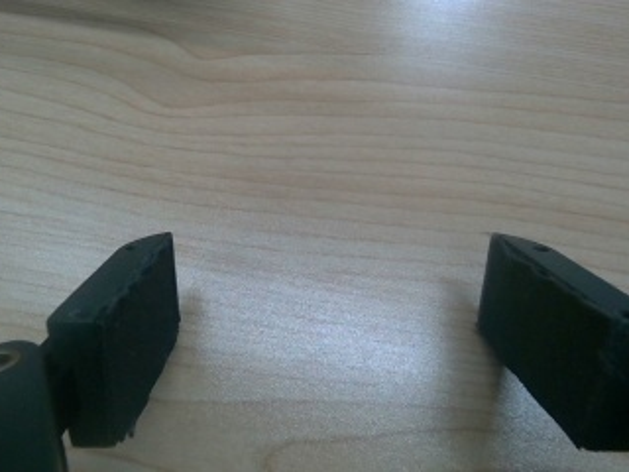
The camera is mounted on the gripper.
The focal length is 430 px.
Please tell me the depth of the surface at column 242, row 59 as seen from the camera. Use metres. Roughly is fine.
0.15 m.
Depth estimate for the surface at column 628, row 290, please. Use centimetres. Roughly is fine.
11 cm.
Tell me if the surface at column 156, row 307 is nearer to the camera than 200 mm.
Yes.
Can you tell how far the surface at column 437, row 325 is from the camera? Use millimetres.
105 mm.
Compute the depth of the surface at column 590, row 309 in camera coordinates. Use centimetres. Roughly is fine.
7 cm.
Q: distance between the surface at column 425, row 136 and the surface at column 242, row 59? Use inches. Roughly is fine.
3 in.
